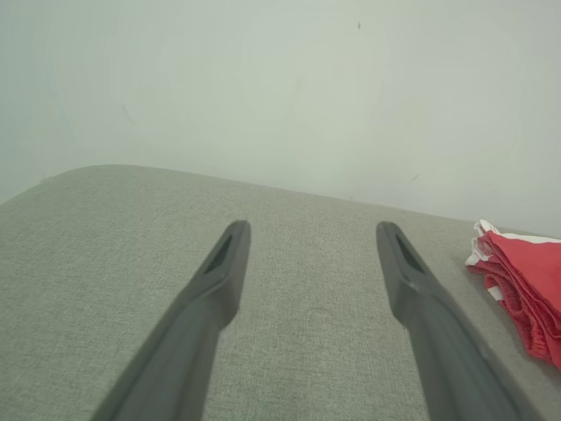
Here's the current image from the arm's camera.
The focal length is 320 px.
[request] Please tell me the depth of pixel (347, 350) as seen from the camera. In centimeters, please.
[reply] Around 22.8cm.
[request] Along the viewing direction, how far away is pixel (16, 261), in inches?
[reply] Around 11.0in.
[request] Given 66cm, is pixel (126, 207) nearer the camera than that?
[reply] Yes.
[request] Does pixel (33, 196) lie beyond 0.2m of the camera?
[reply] Yes.
